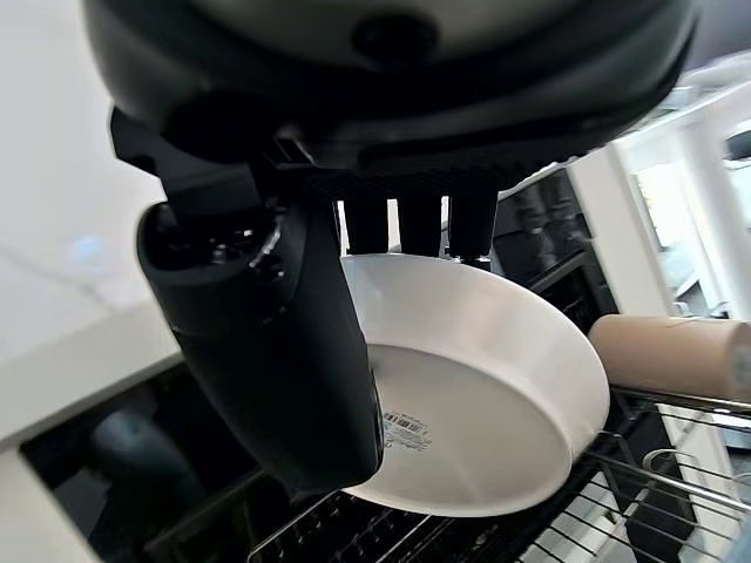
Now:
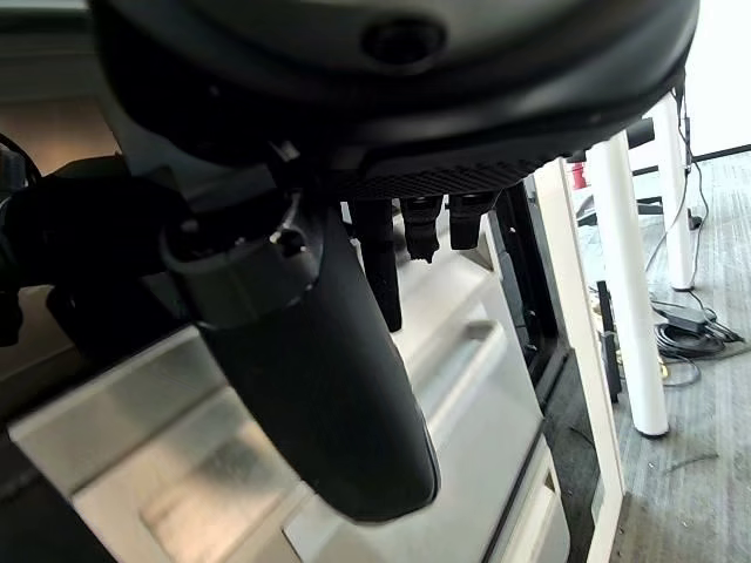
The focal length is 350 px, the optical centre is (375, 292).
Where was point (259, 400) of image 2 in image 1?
on the gripper
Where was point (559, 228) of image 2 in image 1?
[628, 295]
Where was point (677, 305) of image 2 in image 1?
out of view
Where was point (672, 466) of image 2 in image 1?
out of view
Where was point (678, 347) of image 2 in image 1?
out of view
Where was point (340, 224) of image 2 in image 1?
on the gripper
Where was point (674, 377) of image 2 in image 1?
out of view
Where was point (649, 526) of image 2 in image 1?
out of view
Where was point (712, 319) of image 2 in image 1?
out of view
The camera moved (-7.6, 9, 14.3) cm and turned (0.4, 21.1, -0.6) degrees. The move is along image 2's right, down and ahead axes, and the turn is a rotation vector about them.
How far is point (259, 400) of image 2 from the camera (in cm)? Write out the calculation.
Match in image 1: it moves with the camera, so can't triangulate
Estimated depth ≈ 6.8 cm
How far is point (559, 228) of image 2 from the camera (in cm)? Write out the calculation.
Match in image 1: (628, 295)
Lens distortion: small
Without the rotation = (628, 295) rotated by (-0.4, -21.1, 0.6) degrees = (467, 298)
Parallax in x = 467 - 559 = -92 px
Pixels from centre = 467 - 375 = 92 px
Depth = (focal length * move right - pixels from centre * move ahead) / parallax = (350 * (-7.6) - 92 * 14.3) / (-92) = (-2660 - 1315.6) / (-92) = -3975.6 / (-92) = 43.2 cm
